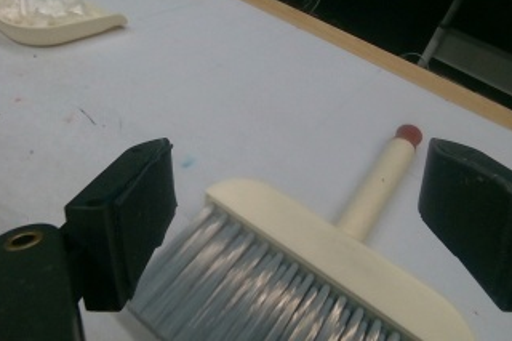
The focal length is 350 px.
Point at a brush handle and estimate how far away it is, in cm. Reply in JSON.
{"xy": [364, 212], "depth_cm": 22.6}
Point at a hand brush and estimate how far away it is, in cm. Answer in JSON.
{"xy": [261, 276], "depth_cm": 17.9}
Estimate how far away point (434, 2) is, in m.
1.495
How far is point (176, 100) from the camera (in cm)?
29.2
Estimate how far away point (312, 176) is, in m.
0.258
